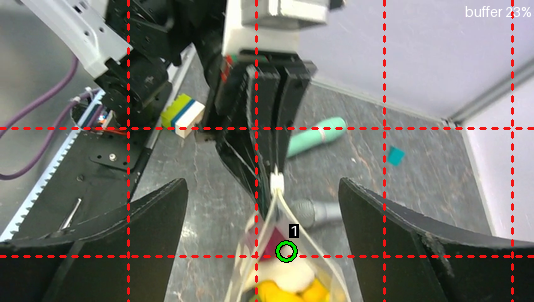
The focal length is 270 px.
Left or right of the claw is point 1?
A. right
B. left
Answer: A
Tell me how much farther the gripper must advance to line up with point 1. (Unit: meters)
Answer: 0.020 m
